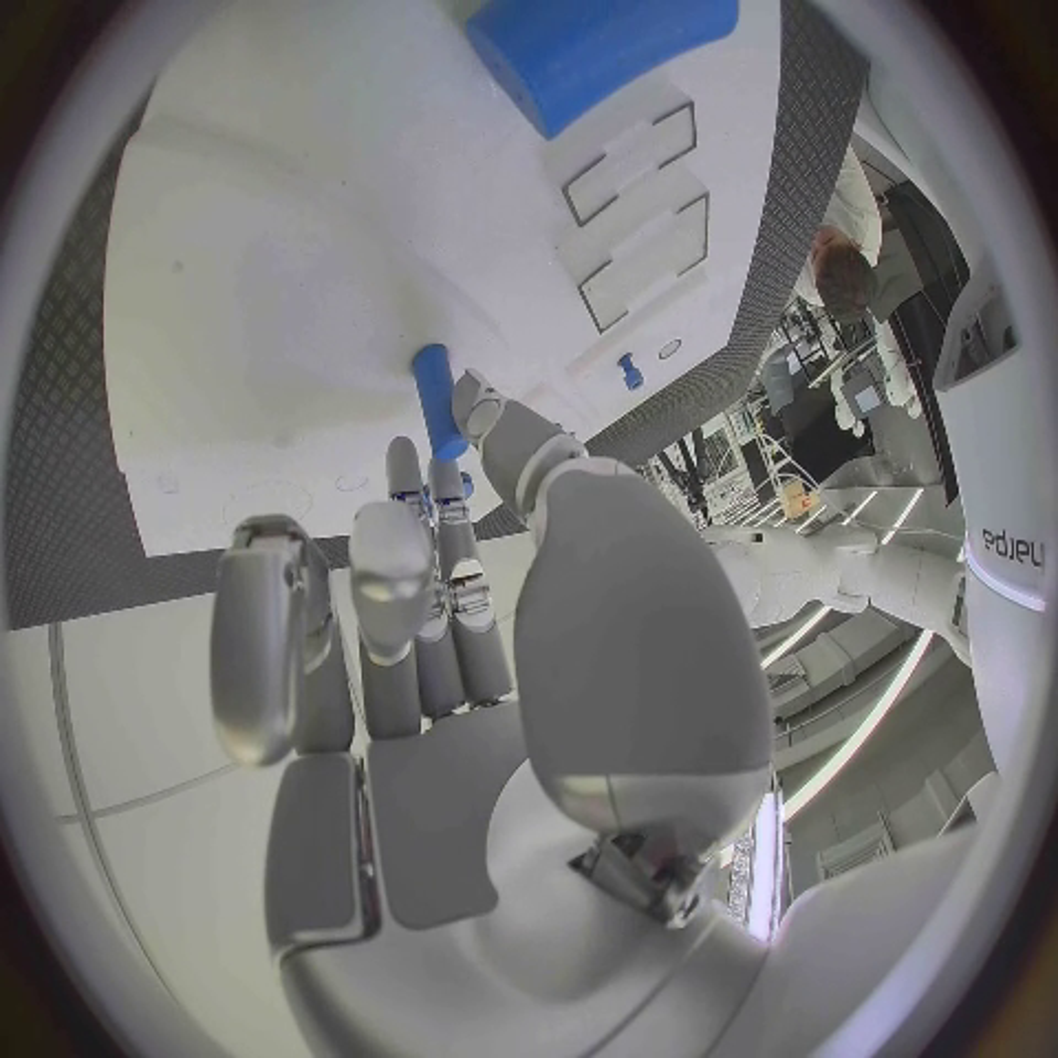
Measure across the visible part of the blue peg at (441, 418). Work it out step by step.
Physical size ~ 4.2 cm
Opposite edges: (427, 347), (450, 459)
Size in pixels = sqrt((450 - 427)**2 + (459 - 347)**2) = 114 px
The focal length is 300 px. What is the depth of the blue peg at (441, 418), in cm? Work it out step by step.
Depth = focal length * physical size / size in pixels = 300 * 4.2 / 114 = 11.1 cm
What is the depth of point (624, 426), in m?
0.375
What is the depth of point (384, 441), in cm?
16.7
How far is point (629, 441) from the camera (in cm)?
44.3
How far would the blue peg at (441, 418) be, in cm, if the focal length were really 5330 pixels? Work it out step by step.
Depth = focal length * physical size / size in pixels = 5330 * 4.2 / 114 = 196.4 cm
